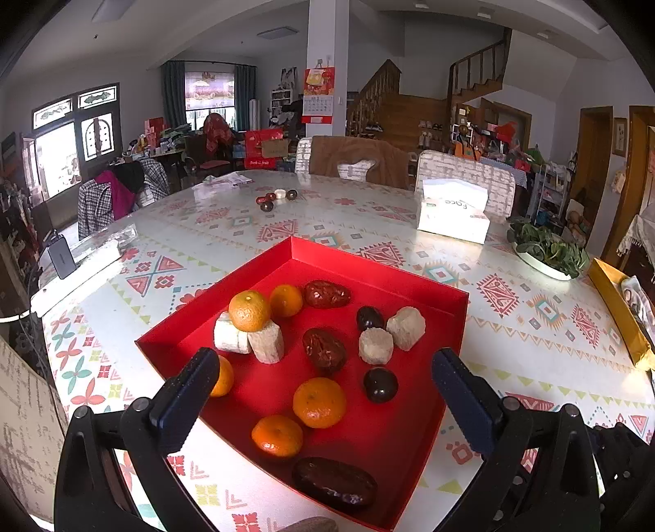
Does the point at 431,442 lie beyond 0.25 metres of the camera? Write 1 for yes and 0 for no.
0

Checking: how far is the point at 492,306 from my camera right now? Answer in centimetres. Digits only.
27.1

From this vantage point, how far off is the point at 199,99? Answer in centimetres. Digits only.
407.0

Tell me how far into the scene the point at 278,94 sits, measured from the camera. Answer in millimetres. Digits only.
5208

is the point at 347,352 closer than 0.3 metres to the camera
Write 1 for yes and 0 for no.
1

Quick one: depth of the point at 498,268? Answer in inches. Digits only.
13.8

